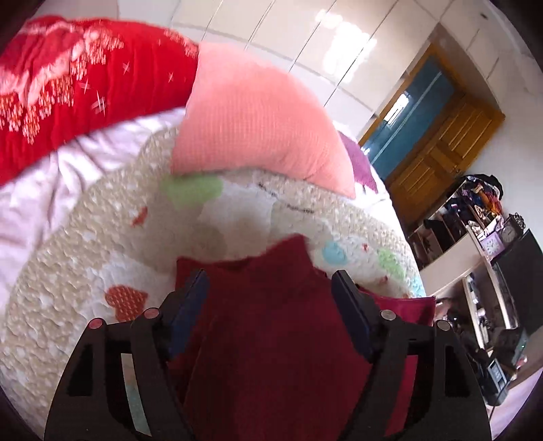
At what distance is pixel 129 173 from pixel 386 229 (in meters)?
0.595

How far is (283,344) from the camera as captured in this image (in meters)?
0.193

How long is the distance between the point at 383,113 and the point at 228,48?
247.6 cm

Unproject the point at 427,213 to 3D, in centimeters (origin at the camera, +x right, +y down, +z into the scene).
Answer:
(187.1, -10.2, 194.4)

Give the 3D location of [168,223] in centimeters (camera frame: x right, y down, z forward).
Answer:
(-12.7, 0.1, 24.4)

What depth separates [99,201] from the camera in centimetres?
20.8

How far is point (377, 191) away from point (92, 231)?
761mm

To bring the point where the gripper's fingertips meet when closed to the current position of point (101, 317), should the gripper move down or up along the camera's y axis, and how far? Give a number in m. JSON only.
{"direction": "down", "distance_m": 0.057}

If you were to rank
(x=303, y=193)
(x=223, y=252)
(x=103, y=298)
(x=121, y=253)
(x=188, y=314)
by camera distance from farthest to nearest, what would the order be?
(x=303, y=193) > (x=223, y=252) > (x=121, y=253) > (x=103, y=298) > (x=188, y=314)

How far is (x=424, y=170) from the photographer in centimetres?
215.3

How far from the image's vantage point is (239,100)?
0.958 ft

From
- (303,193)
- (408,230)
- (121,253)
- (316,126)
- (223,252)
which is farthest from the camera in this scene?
(408,230)

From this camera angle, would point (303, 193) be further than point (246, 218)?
Yes

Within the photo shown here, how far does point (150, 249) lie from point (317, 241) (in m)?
0.258

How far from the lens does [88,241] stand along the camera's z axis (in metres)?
0.173

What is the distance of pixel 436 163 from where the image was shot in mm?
1966

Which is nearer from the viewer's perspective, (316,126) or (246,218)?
(246,218)

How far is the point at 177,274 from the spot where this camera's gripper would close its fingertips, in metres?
0.123

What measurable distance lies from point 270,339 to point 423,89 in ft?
10.860

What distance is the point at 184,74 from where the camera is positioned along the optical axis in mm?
360

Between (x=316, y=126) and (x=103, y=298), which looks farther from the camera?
(x=316, y=126)

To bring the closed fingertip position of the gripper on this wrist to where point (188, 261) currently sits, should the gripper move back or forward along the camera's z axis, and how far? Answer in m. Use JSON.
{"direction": "forward", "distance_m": 0.084}

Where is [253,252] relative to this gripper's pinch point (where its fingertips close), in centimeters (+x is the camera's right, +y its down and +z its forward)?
(-2.1, 0.6, 14.9)

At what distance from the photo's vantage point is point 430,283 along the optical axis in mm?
1253

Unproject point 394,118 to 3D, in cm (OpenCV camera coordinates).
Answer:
(177.1, -145.3, 228.5)

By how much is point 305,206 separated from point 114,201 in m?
0.327

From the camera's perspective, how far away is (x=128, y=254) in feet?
0.641
